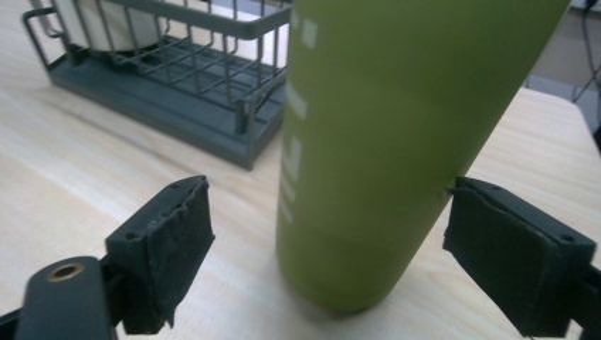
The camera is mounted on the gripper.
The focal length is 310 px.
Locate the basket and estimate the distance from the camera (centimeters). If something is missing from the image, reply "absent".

176,106, 25.1 centimetres

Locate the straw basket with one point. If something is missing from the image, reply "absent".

absent

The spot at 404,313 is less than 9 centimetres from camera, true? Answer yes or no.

no

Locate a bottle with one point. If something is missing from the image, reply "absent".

369,142

